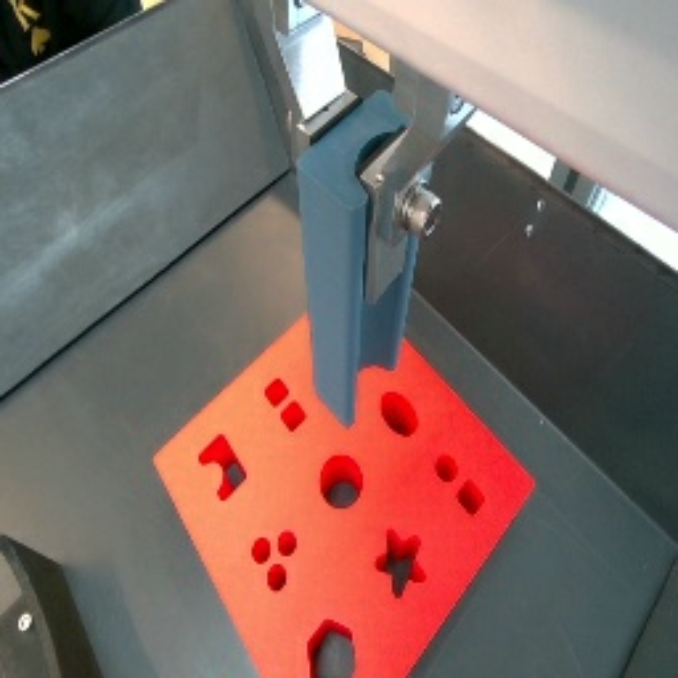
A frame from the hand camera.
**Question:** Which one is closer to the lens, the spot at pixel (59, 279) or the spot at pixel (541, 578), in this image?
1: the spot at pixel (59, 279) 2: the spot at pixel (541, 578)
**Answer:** 2

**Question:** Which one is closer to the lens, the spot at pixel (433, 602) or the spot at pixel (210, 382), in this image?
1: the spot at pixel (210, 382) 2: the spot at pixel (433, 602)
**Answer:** 2

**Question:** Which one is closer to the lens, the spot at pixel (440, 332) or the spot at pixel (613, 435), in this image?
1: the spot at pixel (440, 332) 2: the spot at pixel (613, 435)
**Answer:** 2

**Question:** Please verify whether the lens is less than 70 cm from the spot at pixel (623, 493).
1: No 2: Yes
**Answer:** 2

